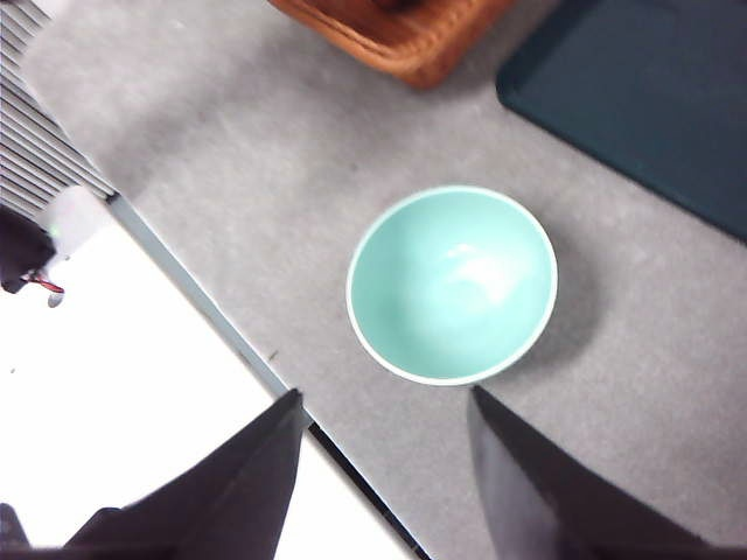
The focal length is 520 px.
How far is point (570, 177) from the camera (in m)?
0.356
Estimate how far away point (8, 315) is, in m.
0.472
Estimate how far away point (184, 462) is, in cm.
36.5
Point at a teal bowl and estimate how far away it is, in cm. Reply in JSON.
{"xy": [452, 274], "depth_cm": 35.5}
